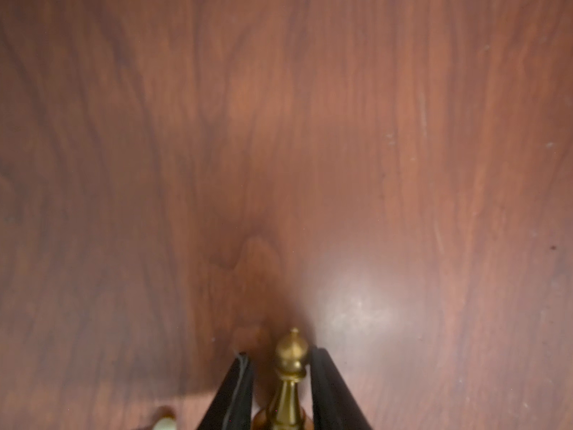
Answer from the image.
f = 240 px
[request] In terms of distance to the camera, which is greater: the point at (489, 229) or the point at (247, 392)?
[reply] The point at (489, 229), by depth.
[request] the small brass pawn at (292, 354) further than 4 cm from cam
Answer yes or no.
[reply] yes
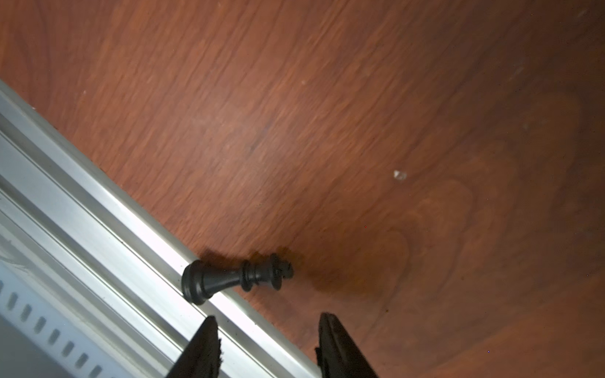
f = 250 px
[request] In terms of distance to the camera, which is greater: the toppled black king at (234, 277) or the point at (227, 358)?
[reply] The point at (227, 358), by depth.
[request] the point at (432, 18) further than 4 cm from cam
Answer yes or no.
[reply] yes
